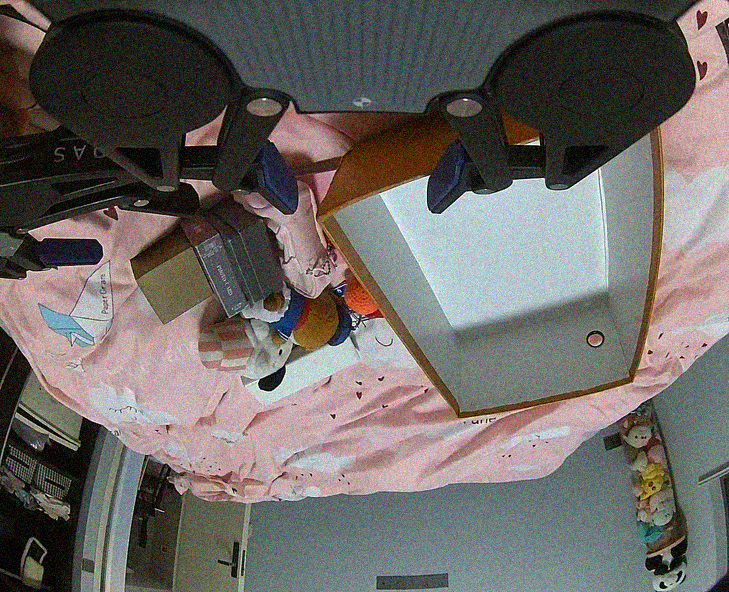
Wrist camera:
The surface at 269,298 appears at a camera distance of 0.302 m.
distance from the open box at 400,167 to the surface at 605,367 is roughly 0.316 m
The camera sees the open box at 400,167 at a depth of 0.192 m.
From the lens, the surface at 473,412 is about 0.361 m away.
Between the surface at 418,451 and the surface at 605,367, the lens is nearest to the surface at 605,367.
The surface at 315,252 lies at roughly 0.288 m from the camera.
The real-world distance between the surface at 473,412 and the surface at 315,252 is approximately 0.253 m.
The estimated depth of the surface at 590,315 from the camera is 0.354 m.
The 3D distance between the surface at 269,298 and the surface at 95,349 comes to 0.237 m.
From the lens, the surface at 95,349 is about 0.302 m away.
